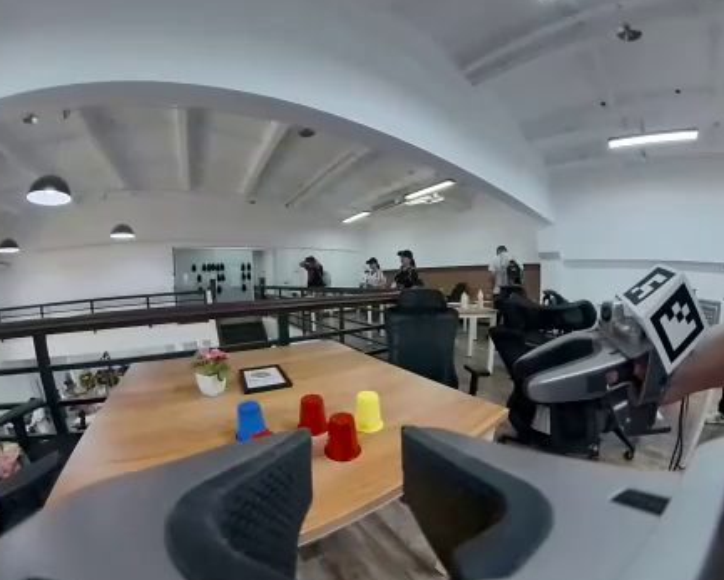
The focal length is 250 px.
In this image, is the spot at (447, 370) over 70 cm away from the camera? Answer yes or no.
Yes
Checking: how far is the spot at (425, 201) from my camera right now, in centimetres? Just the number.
510.0
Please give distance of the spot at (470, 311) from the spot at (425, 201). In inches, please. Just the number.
128.2
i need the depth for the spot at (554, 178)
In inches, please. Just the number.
141.5
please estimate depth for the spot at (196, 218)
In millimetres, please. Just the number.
4992
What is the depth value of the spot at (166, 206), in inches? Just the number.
181.1
